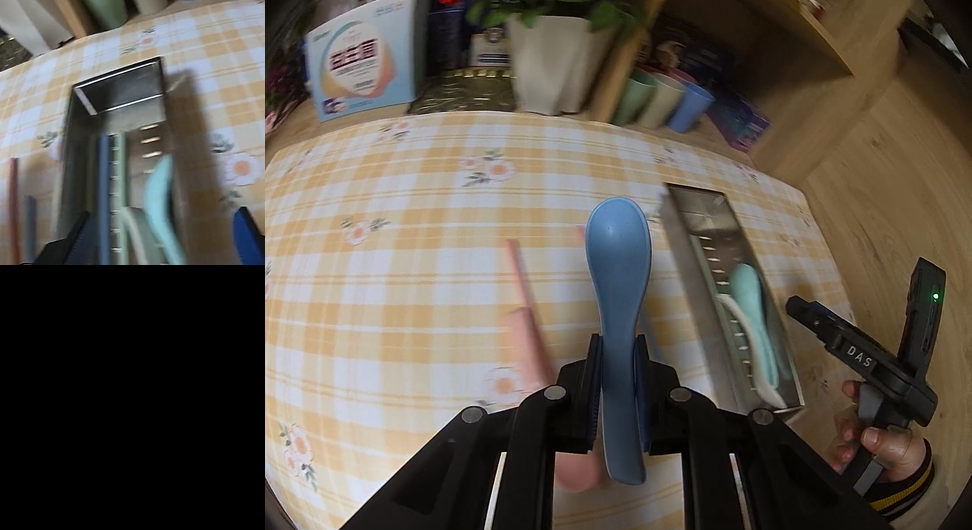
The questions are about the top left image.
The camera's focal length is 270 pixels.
Point x=0, y=135 has a depth from the camera of 342 millimeters.
From the viewpoint of this photo, point x=164, y=83 is 226 millimeters away.
From the viewpoint of this photo, the blue chopstick at x=104, y=210 is 216 millimeters away.
The front-to-back separation from point x=85, y=182 back to point x=202, y=39 is 87 millimeters.
Point x=151, y=8 sits 445 millimeters from the camera.
Given point x=135, y=70 and point x=146, y=41, the farther one from the lens is point x=146, y=41.
